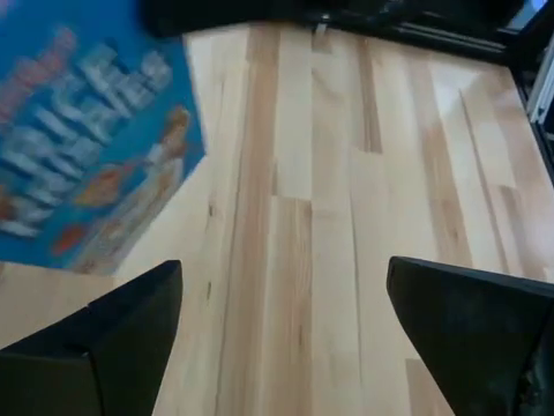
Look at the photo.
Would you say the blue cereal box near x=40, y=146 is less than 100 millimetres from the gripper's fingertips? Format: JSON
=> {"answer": true}
